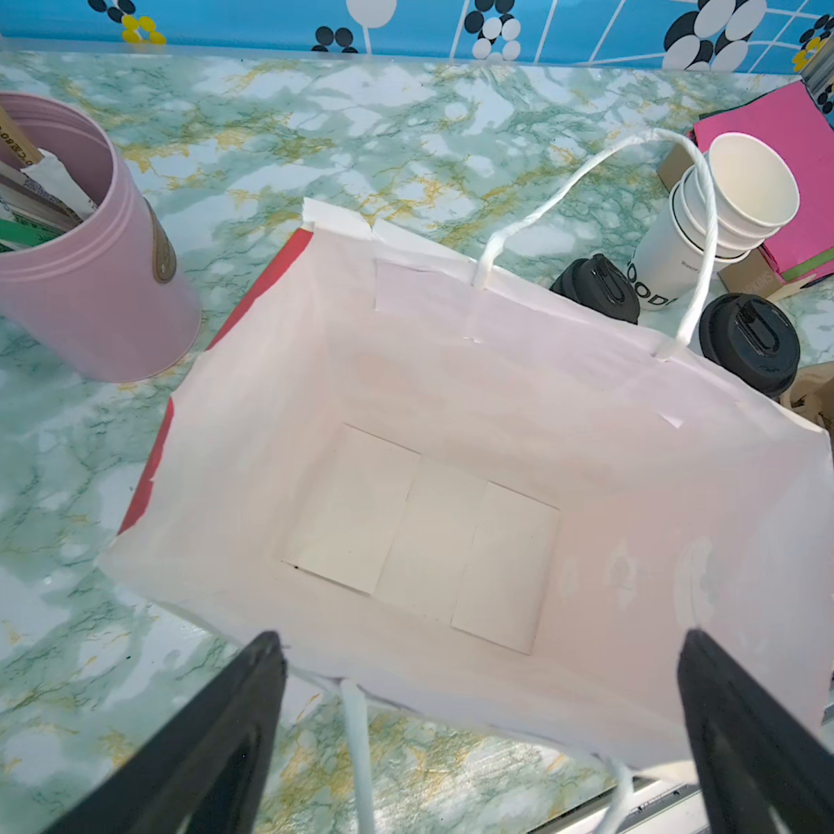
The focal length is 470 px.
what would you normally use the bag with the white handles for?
carrying things
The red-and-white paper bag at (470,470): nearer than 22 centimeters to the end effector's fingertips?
no
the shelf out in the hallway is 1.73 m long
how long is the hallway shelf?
1.73 m
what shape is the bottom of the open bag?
it's a rectangle.
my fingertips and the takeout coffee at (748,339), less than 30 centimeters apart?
no
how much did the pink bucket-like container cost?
can't tell from the photo
